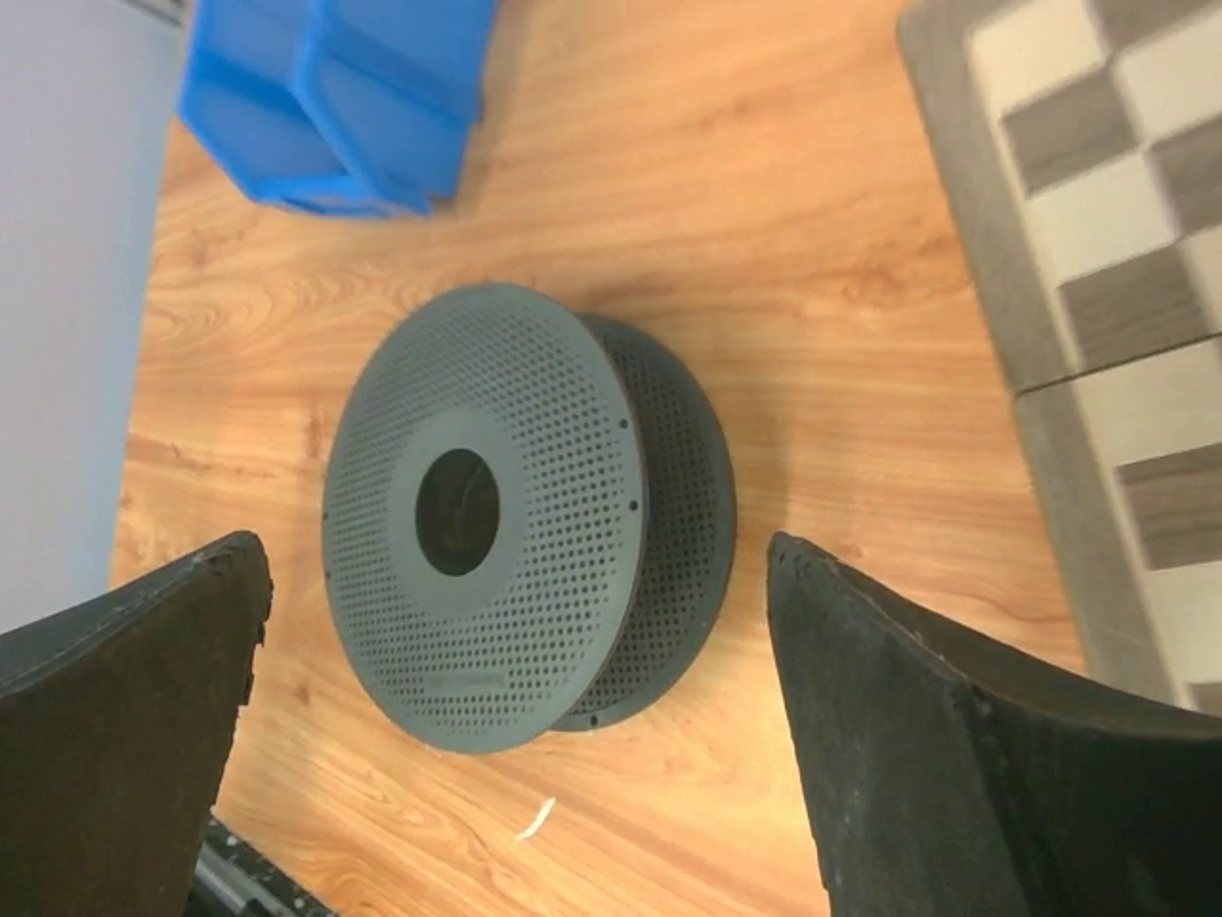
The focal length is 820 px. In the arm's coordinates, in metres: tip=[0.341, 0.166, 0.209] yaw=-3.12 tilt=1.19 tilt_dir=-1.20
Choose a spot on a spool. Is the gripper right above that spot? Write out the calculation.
Spool: pixel (527, 488)
Spot straight below the gripper: (886, 577)
Offset right in the image: about -0.111 m
Offset up in the image: about 0.036 m
Image right, in the arm's axes = (cos(yaw), sin(yaw)) = (cos(-3.12), sin(-3.12)) = (-1.000, -0.022)
Image up, in the arm's axes = (-sin(yaw), cos(yaw)) = (0.022, -1.000)
Move = offset right * image right + offset up * image up = -0.111 * (-1.000, -0.022) + 0.036 * (0.022, -1.000) = (0.112, -0.034) m
Target = tip + move = (0.341, 0.166) + (0.112, -0.034) = (0.453, 0.132) m
Length of the move = sqrt(0.112^2 + (-0.034)^2) = 0.117 m
Lined up (within 0.02 m)? 0.117 >= 0.02, so no
